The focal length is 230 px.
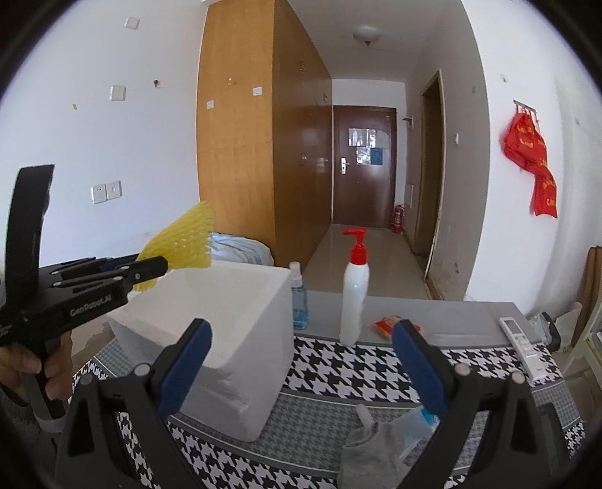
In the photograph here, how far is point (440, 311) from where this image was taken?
43.7 centimetres

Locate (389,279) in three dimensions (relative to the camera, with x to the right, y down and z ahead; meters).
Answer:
(0.845, 0.225, 2.107)

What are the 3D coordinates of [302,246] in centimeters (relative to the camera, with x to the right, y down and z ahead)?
(0.8, -9.2, 216.9)

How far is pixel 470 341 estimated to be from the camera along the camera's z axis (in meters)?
0.34

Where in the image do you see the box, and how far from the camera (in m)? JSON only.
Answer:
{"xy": [233, 339], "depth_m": 0.174}

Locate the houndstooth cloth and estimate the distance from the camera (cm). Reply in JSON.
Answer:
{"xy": [350, 369], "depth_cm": 32.6}

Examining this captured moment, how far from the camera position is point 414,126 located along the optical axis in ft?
8.28

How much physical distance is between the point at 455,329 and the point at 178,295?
19.92 inches

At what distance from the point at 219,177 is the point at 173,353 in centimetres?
155.8

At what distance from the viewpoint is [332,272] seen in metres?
2.28

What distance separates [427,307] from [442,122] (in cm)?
188.7

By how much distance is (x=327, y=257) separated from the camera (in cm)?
264.0

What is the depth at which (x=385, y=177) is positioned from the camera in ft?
11.14

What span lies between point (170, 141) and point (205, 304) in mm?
1311

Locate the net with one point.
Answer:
(181, 245)

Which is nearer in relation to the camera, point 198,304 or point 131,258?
point 131,258

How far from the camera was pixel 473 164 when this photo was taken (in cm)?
106.2

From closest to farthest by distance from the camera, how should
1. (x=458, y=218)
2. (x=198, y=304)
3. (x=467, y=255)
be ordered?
(x=198, y=304), (x=467, y=255), (x=458, y=218)

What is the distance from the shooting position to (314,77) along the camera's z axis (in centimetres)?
198.3

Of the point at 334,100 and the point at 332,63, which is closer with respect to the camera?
the point at 332,63

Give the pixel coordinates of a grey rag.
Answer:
(373, 451)
